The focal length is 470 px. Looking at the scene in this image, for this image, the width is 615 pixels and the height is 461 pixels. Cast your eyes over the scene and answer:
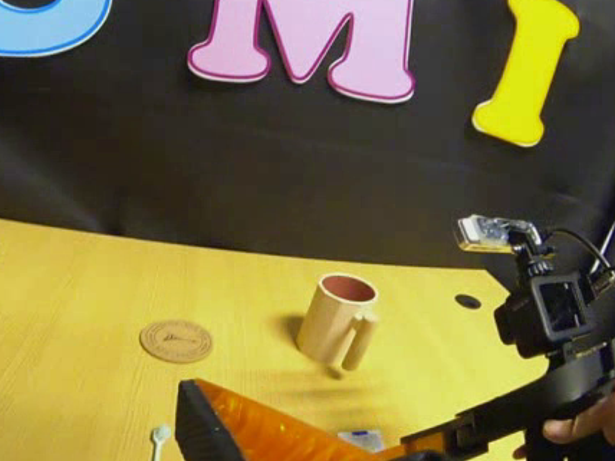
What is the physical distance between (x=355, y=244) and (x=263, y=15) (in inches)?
18.23

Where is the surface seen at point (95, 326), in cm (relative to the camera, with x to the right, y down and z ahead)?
(-24.0, 13.5, 49.4)

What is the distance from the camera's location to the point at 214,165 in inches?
28.01

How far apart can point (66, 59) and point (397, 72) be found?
1.668 ft

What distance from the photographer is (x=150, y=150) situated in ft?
2.19

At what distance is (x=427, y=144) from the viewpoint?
780mm

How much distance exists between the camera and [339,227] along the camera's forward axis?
82.3 cm

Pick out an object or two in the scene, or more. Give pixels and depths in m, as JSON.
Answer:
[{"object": "cup", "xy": [338, 319], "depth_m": 0.548}, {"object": "coaster", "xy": [174, 342], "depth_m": 0.517}, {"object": "desktop", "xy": [16, 332], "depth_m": 0.428}]

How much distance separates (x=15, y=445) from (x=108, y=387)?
126 millimetres

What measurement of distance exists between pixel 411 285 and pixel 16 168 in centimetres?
72.8

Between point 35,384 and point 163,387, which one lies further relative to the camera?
point 163,387

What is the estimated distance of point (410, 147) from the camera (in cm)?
77.5

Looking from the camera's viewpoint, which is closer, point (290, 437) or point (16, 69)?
point (290, 437)

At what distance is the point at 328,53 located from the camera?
2.147ft

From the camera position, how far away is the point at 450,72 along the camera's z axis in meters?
0.72

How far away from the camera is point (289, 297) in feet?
2.30

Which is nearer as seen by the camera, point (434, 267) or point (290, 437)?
point (290, 437)

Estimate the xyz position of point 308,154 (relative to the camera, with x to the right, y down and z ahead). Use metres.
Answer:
(0.004, -0.135, 0.739)
